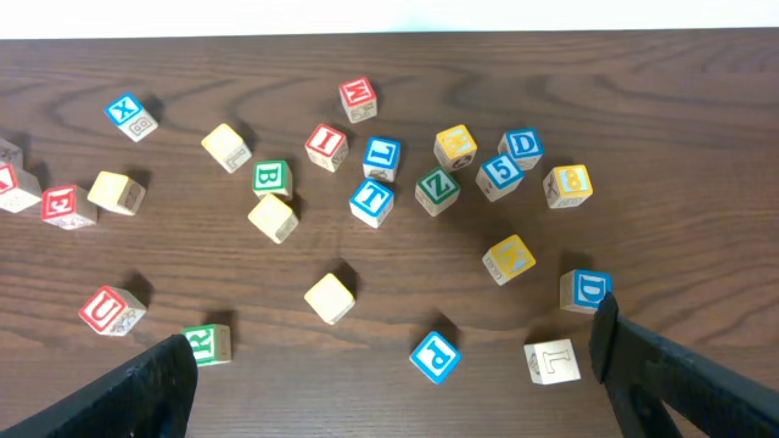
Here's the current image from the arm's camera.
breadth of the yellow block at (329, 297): 33mm
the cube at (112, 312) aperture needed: 41mm
